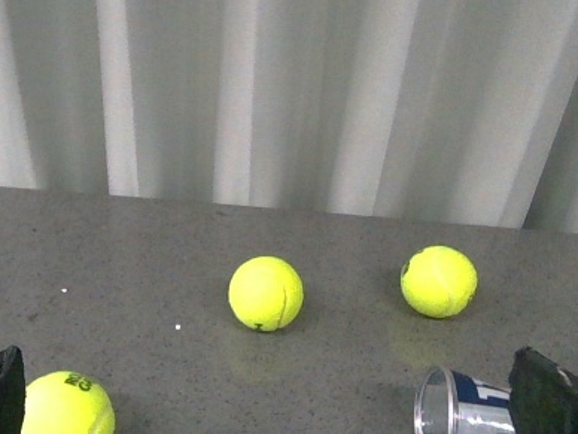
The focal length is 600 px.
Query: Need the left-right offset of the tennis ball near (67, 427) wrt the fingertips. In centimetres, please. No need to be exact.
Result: Best guess: 10 cm left.
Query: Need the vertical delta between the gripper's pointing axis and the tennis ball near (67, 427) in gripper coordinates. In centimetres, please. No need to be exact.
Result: Approximately 22 cm down.
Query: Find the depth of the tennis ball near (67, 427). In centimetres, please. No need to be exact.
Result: Maybe 38 cm.
